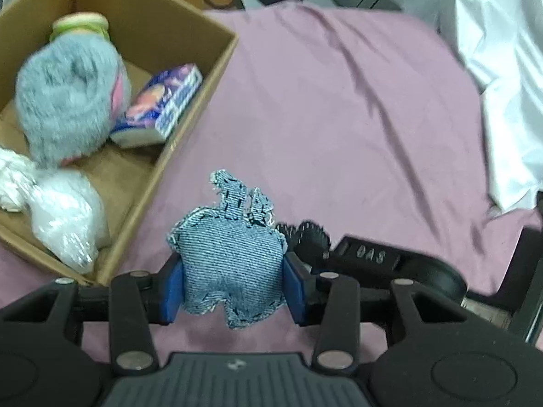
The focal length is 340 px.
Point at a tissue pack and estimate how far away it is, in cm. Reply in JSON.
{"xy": [160, 104], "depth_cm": 22.3}
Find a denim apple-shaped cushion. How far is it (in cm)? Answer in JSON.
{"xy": [232, 263], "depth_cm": 12.7}
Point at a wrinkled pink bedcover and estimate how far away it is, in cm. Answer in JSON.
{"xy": [354, 111], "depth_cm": 35.3}
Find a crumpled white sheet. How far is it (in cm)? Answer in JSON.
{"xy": [515, 65], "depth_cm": 50.4}
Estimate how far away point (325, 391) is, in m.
0.051
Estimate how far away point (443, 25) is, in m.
0.529
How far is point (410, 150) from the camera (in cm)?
36.1
